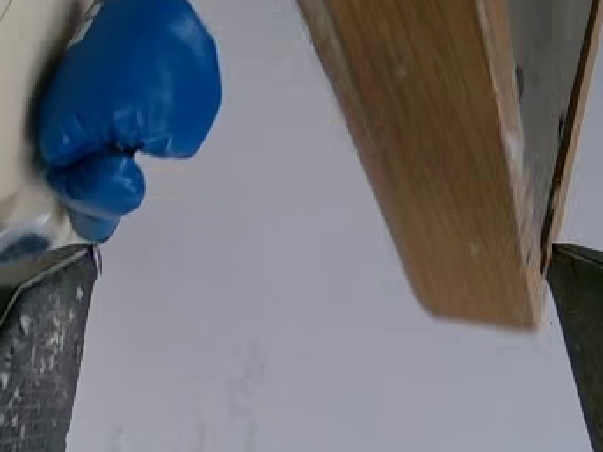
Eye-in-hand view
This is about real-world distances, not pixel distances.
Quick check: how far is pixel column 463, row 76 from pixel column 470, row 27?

~7 mm

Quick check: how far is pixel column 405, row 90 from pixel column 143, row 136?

~273 mm

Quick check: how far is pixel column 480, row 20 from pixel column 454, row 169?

~24 mm

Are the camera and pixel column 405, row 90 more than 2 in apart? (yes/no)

Yes.

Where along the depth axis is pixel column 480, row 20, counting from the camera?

Roughly 81 mm from the viewpoint.

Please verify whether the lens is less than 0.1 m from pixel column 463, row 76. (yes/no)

Yes.

